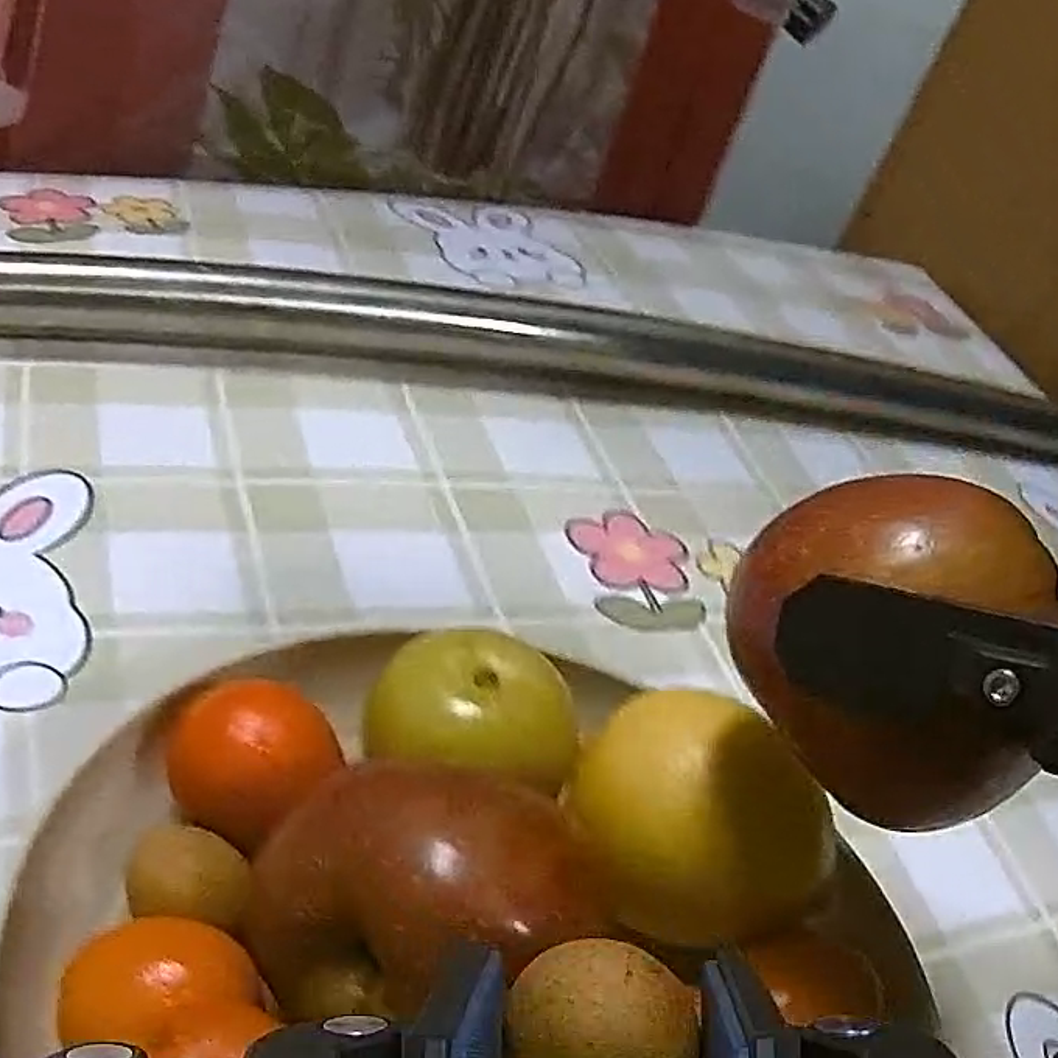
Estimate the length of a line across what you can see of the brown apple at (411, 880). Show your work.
Physical size ~ 6.0 cm
Endpoints: (246, 940), (567, 824)
Apparent size = sqrt((567 - 246)**2 + (940 - 824)**2) = 341 px
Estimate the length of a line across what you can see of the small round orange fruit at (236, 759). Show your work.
Physical size ~ 3.5 cm
Endpoints: (181, 813), (304, 694)
Apparent size = sqrt((304 - 181)**2 + (813 - 694)**2) = 171 px
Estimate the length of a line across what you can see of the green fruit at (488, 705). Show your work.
Physical size ~ 4.4 cm
Endpoints: (376, 683), (576, 723)
Apparent size = sqrt((576 - 376)**2 + (723 - 683)**2) = 204 px
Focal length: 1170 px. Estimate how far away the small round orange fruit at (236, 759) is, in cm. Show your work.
Distance = focal length * physical size / apparent size = 1170 * 3.5 / 171 = 23.9 cm
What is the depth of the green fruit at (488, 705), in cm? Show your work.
Distance = focal length * physical size / apparent size = 1170 * 4.4 / 204 = 25.2 cm
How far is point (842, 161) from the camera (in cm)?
107.5
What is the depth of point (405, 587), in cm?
32.3
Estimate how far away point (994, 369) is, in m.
0.604
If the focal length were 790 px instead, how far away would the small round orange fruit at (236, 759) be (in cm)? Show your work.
Distance = focal length * physical size / apparent size = 790 * 3.5 / 171 = 16.2 cm
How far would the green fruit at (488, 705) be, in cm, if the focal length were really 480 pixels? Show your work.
Distance = focal length * physical size / apparent size = 480 * 4.4 / 204 = 10.4 cm
